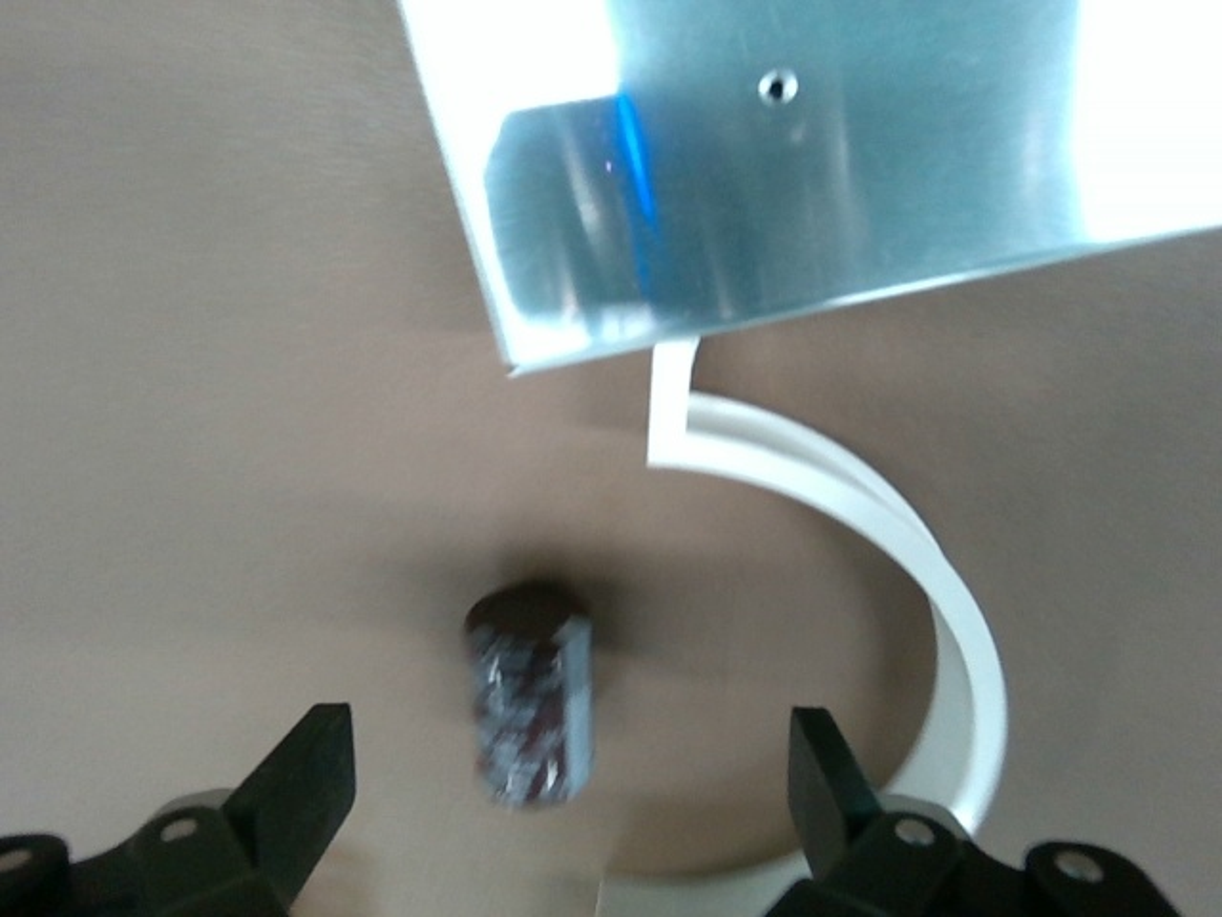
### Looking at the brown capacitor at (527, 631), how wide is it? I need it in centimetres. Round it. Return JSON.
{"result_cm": 3}

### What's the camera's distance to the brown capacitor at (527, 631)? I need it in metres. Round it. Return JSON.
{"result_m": 0.17}

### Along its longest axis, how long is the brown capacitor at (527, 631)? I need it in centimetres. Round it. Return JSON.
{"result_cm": 5}

